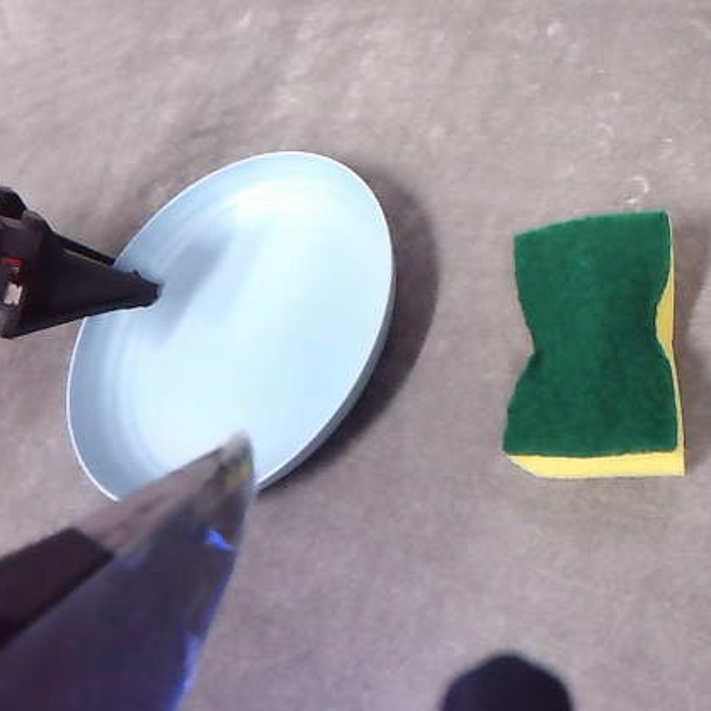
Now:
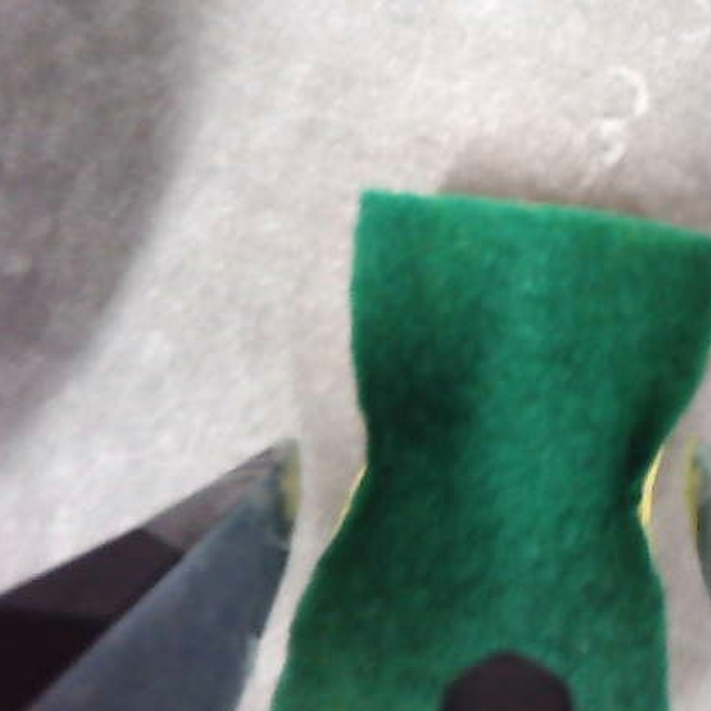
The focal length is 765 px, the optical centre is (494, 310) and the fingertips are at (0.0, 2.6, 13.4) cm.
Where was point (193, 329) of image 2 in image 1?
[457, 335]
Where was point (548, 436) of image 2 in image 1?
[603, 304]
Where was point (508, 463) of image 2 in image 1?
[590, 329]
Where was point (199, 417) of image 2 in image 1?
[464, 370]
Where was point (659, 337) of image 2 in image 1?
[643, 256]
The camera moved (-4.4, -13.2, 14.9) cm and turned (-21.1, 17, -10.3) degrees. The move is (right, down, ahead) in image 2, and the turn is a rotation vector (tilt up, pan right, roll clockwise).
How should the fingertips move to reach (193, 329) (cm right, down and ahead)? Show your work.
Match in image 1: (457, 335)
Lens distortion: small
With the camera's turn undone = (457, 335) rotated by (21.1, -17, 10.3) degrees = (231, 4)
Shift in y = 4 - 329 = -325 px
Pixels from centre = 4 - 310 = -306 px
Depth = (focal length * move down - pixels from centre * move ahead) / shift = (765 * (-13.2) - (-306) * 14.9) / (-325) = (-10098 - (-4559.4)) / (-325) = -5538.6 / (-325) = 17.0 cm
Right of the camera = (x - centre x) * depth / focal length = (193 - 494) * 17.0 / 765 = -6.7 cm
Down from the camera = (y - centre y) * depth / focal length = (329 - 310) * 17.0 / 765 = 0.4 cm
Offset = (right, down, depth) - fingertips = (-6.7, 0.4, 17.0) - (0.0, 2.6, 13.4) = (-6.7, -2.2, 3.6) cm
Would the fingertips close on that exact spot? no
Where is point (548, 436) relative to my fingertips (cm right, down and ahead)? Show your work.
Match in image 1: (603, 304)
Lens distortion: small
With the camera's turn undone = (603, 304) rotated by (21.1, -17, 10.3) degrees = (399, 7)
Shift in y = 7 - 436 = -429 px
Pixels from centre = 7 - 310 = -303 px
Depth = (focal length * move down - pixels from centre * move ahead) / shift = (765 * (-13.2) - (-303) * 14.9) / (-429) = (-10098 - (-4514.7)) / (-429) = -5583.3 / (-429) = 13.0 cm
Right of the camera = (x - centre x) * depth / focal length = (548 - 494) * 13.0 / 765 = 0.9 cm
Down from the camera = (y - centre y) * depth / focal length = (436 - 310) * 13.0 / 765 = 2.1 cm
Offset = (right, down, depth) - fingertips = (0.9, 2.1, 13.0) - (0.0, 2.6, 13.4) = (0.9, -0.5, -0.4) cm
Would the fingertips close on that exact spot? yes
